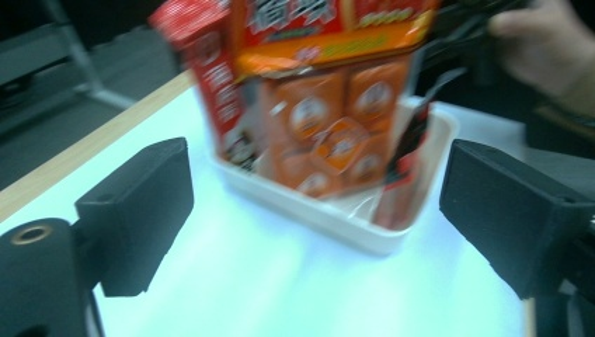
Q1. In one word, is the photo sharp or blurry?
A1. Blurry

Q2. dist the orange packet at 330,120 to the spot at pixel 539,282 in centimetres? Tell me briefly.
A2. Close to 22.4 cm.

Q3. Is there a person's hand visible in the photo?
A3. Yes, a blurry hand is visible at the upper right.

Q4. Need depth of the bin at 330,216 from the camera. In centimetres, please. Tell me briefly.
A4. 28.5 cm.

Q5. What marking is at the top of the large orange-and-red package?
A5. It has large white characters printed on a red background.

